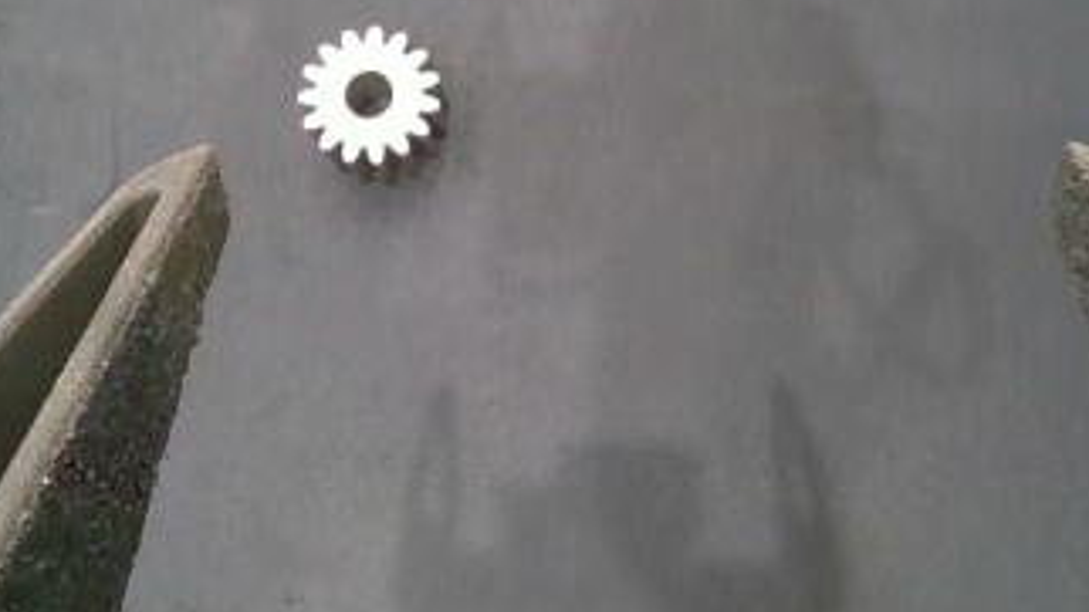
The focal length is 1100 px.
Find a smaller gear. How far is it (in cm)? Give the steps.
Position in the image: (373, 123)
Endpoints: (339, 43), (411, 170)
Apparent size = sqrt((411 - 339)^2 + (170 - 43)^2) = 146 px
Real size: about 4.3 cm
Depth = focal length * real size / apparent size = 1100 * 4.3 / 146 = 32.4 cm
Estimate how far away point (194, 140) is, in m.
0.347
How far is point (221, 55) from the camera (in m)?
0.352
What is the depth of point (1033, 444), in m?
0.322
